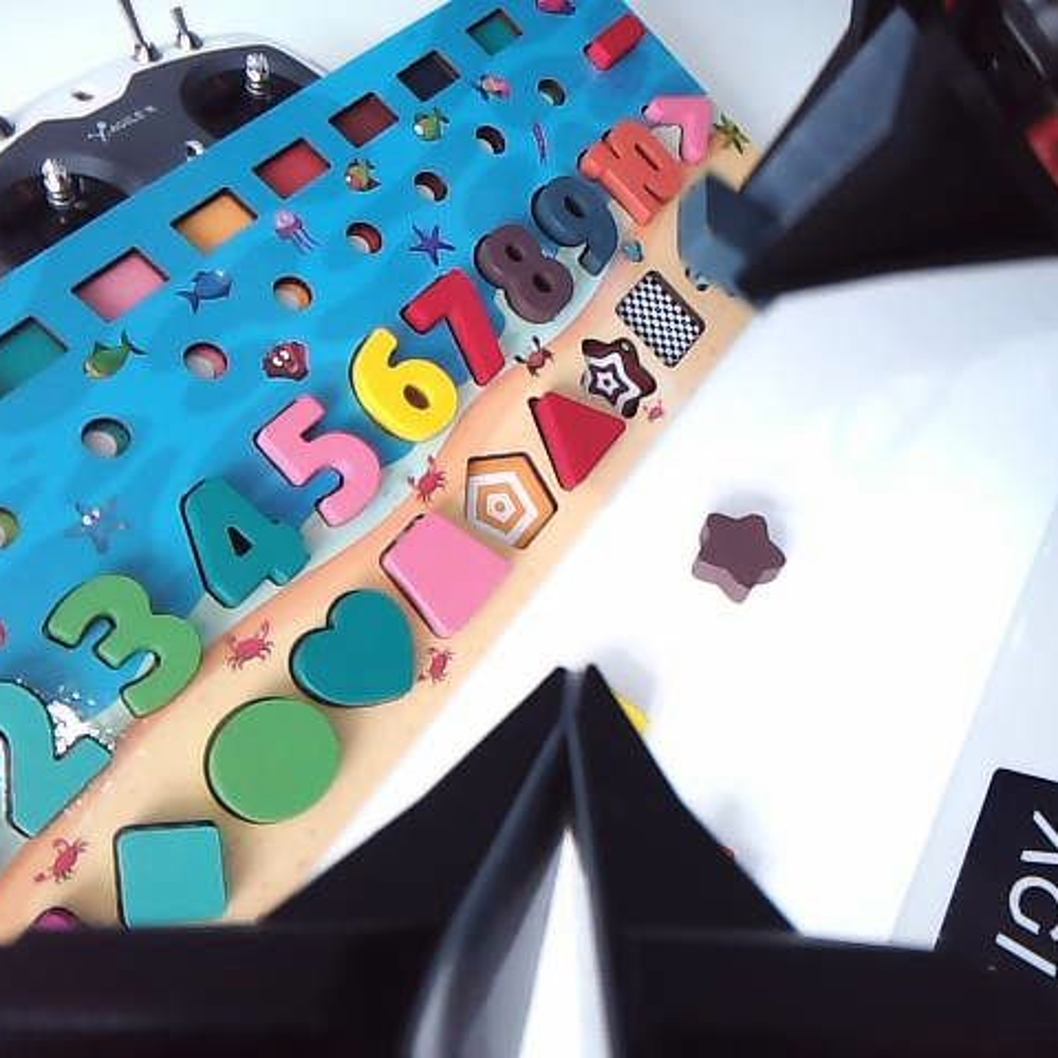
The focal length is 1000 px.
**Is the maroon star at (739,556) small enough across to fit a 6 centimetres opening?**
yes

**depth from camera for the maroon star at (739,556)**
Somewhere near 36.2 centimetres.

